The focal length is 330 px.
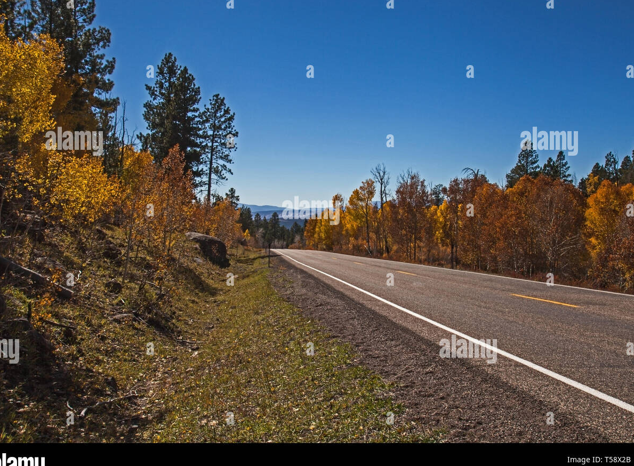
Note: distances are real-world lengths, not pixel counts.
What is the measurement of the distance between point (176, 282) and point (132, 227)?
383 cm

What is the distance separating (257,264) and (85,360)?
22789 mm

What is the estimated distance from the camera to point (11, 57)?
9413mm

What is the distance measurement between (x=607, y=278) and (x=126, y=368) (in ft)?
130

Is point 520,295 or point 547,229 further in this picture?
point 547,229

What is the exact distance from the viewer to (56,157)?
9.35 m

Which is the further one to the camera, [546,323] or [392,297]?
[392,297]

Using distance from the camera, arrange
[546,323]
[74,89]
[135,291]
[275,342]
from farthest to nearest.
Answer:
[74,89] > [135,291] > [275,342] > [546,323]

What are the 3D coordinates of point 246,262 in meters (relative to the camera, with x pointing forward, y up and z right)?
(34.03, -3.04, -7.31)

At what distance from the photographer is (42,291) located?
27.0ft

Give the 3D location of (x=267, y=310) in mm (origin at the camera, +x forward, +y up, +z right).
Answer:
(11557, -2705, -1739)

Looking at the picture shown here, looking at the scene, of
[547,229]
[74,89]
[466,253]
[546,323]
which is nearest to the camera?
[546,323]

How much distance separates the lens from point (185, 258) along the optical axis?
2235cm

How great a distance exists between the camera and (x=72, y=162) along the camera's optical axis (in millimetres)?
10024

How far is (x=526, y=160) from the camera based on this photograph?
2605 inches

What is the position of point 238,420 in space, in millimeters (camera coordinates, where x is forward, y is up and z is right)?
(4770, -2709, -1145)

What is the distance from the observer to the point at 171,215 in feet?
53.7

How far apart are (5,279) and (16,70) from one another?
6.50 meters

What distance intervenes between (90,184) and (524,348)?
12217 mm

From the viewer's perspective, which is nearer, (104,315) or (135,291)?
(104,315)

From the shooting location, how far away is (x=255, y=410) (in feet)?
16.2

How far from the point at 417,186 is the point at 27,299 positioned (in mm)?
43549

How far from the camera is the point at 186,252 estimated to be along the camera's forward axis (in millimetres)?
23099
